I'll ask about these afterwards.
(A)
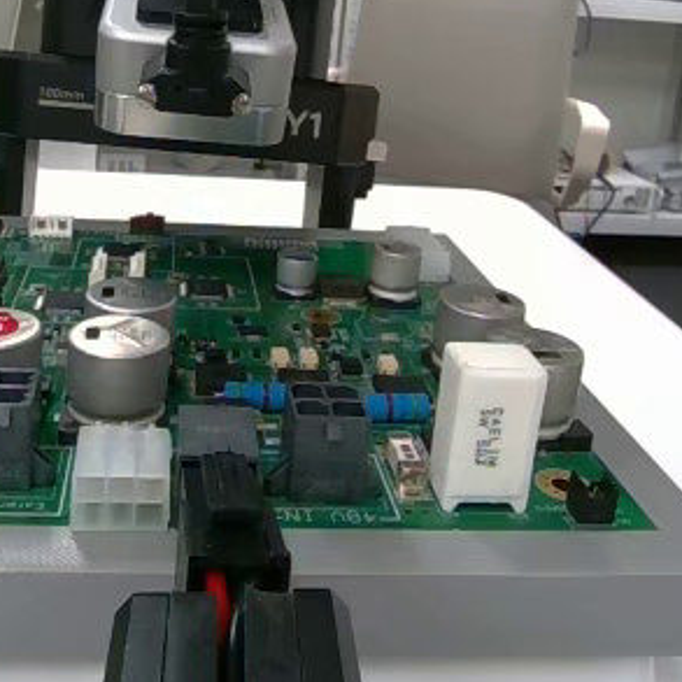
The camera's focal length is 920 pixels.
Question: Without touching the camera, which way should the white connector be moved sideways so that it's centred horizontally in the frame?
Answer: Right.

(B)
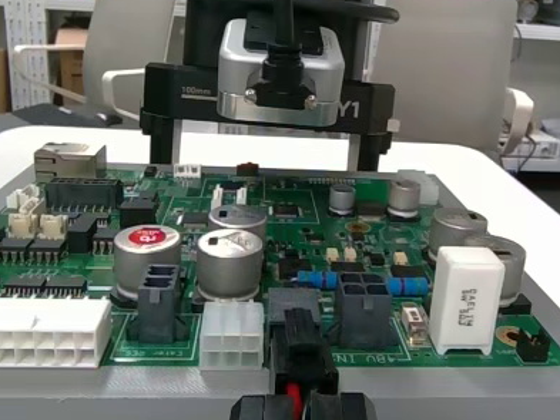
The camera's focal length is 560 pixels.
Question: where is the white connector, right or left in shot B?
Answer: Left.

